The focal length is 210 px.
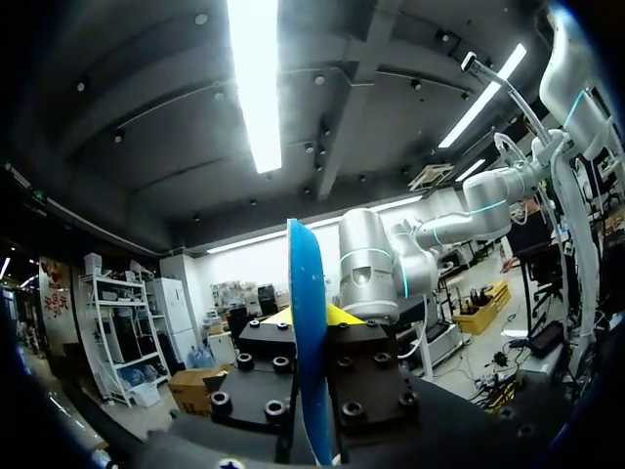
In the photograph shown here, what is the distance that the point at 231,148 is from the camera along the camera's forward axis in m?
2.789

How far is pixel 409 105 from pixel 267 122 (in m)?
2.652

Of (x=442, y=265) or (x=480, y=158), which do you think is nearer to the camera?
(x=442, y=265)

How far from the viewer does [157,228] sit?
3579 mm

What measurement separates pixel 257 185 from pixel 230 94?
7.039 feet

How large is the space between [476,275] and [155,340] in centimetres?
633.5

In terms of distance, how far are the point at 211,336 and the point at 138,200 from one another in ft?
9.649

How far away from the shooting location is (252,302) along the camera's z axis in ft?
14.181

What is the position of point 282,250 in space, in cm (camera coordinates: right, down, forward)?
(-76.1, 51.6, 488.9)

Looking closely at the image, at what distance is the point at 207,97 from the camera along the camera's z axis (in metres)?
1.831

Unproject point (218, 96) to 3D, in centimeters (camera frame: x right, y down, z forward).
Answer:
(-111.3, -153.7, 183.6)

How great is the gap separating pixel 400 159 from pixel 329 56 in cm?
364.1

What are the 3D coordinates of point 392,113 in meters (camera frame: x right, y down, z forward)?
(1.332, -1.981, 2.974)

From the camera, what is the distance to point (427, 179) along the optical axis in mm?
4593

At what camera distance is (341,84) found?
2.085 meters

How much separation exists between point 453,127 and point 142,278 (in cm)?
586.0

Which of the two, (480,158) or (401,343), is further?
(480,158)

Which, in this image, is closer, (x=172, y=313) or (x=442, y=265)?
(x=442, y=265)

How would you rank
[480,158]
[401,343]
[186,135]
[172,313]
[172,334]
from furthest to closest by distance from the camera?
[480,158] → [172,313] → [172,334] → [186,135] → [401,343]

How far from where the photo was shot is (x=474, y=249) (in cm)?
477.3

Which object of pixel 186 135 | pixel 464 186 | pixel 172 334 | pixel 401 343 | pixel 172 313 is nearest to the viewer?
pixel 464 186

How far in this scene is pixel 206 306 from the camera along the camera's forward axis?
13.921 feet

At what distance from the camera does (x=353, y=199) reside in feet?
15.936
